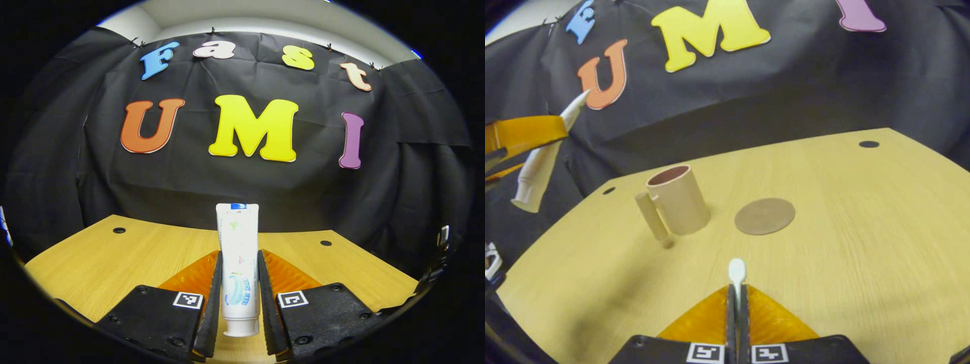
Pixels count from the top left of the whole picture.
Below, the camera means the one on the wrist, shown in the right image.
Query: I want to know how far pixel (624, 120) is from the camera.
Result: 28.4 inches
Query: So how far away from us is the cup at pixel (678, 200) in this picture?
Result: 11.9 inches
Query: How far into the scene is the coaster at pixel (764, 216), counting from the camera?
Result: 12.4 inches
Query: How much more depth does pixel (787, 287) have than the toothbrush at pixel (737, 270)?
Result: 1.7 inches
